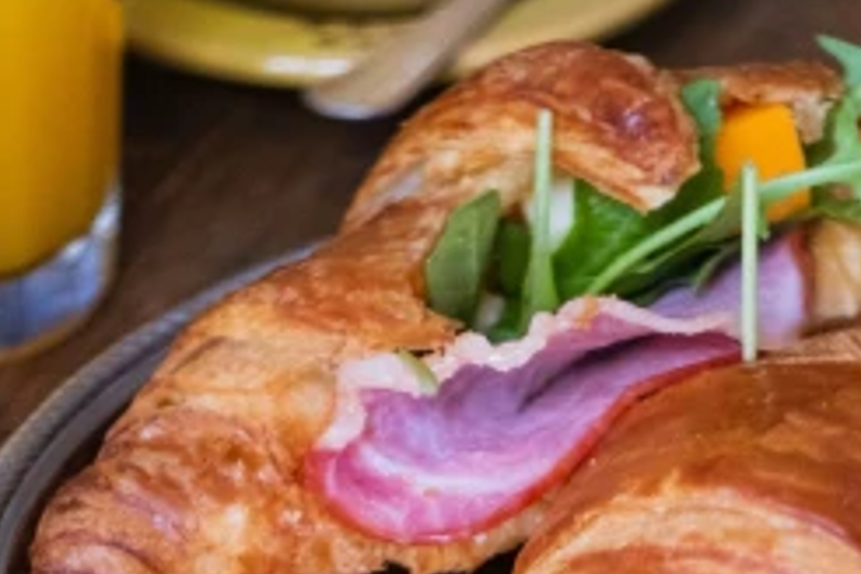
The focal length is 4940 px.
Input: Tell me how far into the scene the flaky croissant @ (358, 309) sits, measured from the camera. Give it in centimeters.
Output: approximately 75.3 cm
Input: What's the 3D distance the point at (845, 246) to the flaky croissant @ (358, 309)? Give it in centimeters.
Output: approximately 8.5 cm
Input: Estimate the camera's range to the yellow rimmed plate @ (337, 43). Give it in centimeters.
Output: approximately 88.0 cm
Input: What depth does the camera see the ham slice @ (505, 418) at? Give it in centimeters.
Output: approximately 76.2 cm
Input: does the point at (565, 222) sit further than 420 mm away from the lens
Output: yes
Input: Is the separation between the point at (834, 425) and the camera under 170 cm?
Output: yes
